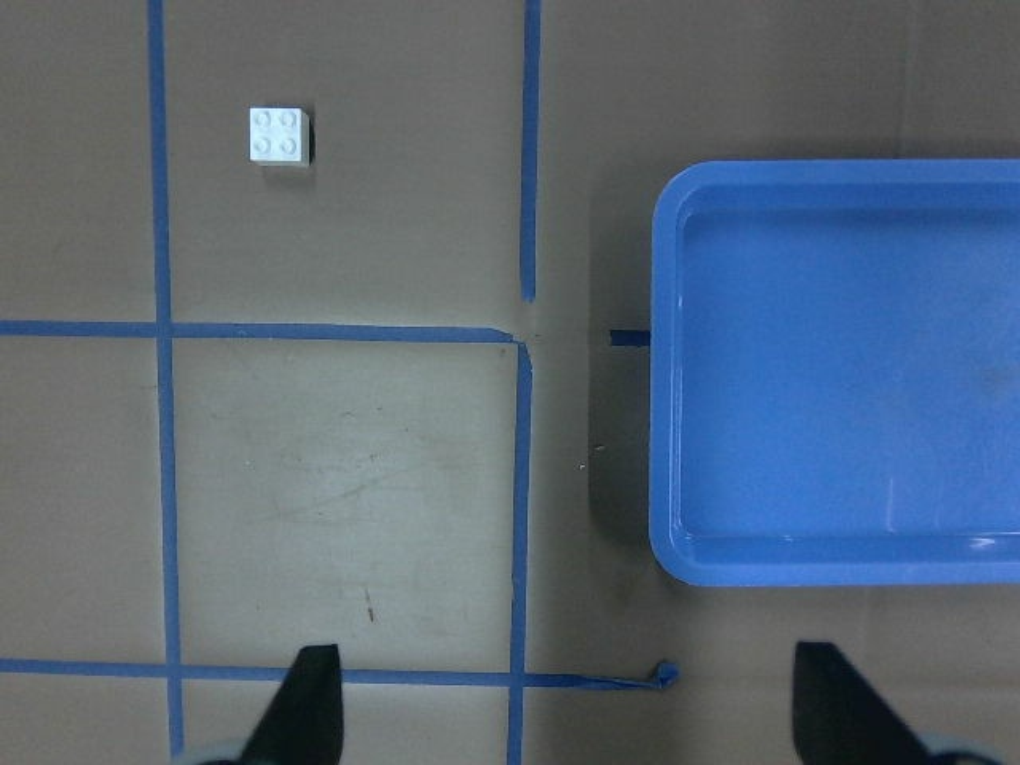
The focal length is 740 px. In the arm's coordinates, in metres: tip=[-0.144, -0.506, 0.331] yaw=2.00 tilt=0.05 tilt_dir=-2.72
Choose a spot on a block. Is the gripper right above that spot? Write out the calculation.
Block: pixel (279, 134)
Spot straight below the gripper: (536, 437)
Gap right in the image ≈ -0.158 m
Gap up in the image ≈ 0.199 m
Image right, in the arm's axes = (cos(yaw), sin(yaw)) = (cos(2.00), sin(2.00)) = (-0.416, 0.909)
Image up, in the arm's axes = (-sin(yaw), cos(yaw)) = (-0.909, -0.416)
Move = gap right · image right + gap up · image up = -0.158 · (-0.416, 0.909) + 0.199 · (-0.909, -0.416) = (-0.115, -0.226) m
New position = tip + move = (-0.144, -0.506) + (-0.115, -0.226) = (-0.259, -0.732) m
Length of the move = √((-0.115)² + (-0.226)²) = 0.254 m
Lined up (within 0.02 m)? 0.254 ≥ 0.02, so no
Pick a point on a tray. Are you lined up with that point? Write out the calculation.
Tray: pixel (668, 400)
Spot straight below the gripper: (536, 437)
Gap right in the image ≈ 0.082 m
Gap up in the image ≈ 0.026 m
Image right, in the arm's axes = (cos(yaw), sin(yaw)) = (cos(2.00), sin(2.00)) = (-0.416, 0.909)
Image up, in the arm's axes = (-sin(yaw), cos(yaw)) = (-0.909, -0.416)
Move = gap right · image right + gap up · image up = 0.082 · (-0.416, 0.909) + 0.026 · (-0.909, -0.416) = (-0.058, 0.064) m
New position = tip + move = (-0.144, -0.506) + (-0.058, 0.064) = (-0.202, -0.442) m
Length of the move = √((-0.058)² + 0.064²) = 0.086 m
Lined up (within 0.02 m)? 0.086 ≥ 0.02, so no
